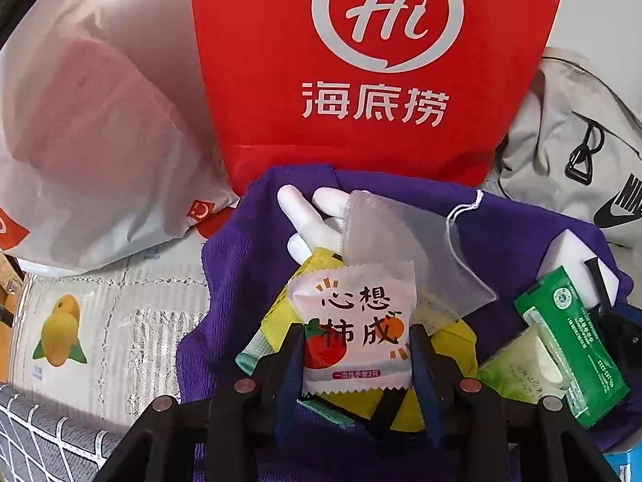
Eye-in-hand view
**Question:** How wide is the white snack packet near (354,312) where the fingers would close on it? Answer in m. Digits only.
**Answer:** 0.043

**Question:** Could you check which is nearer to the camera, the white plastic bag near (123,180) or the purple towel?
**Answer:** purple towel

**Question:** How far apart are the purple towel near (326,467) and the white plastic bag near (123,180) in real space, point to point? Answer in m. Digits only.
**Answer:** 0.199

